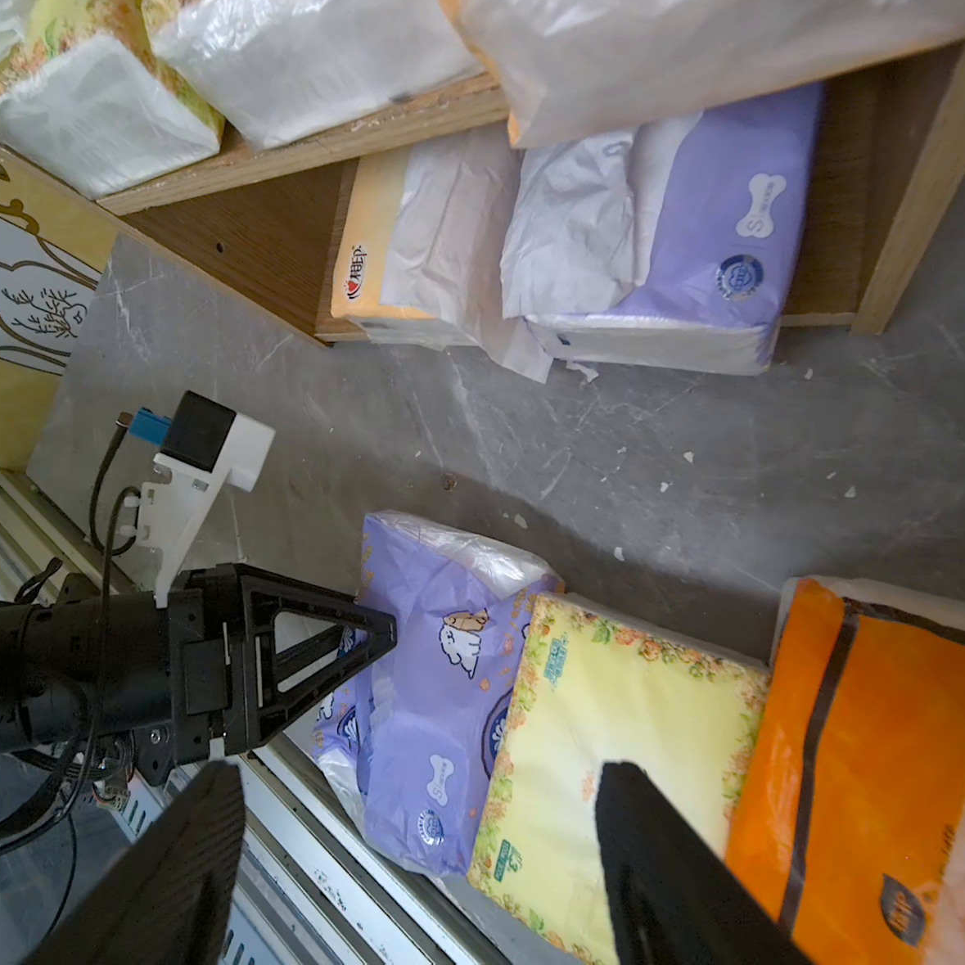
Q: With focus locked on the pale yellow tissue pack seen at (625, 690), does the orange pack seen at (958, 816) sit behind the focus or in front of the focus?
A: In front of the focus
Q: In a horizontally flipped copy of this photo, is the orange pack seen at (958, 816) to the left or right of the pale yellow tissue pack seen at (625, 690)?
A: Left
Q: Which side of the orange pack seen at (958, 816) would you tap to send it away from the middle of the picture, right or left?
A: Left
Q: Would nudging the pale yellow tissue pack seen at (625, 690) a little to the left in the camera's view make the gap between the pale yellow tissue pack seen at (625, 690) and the gripper larger or smaller?
A: Smaller
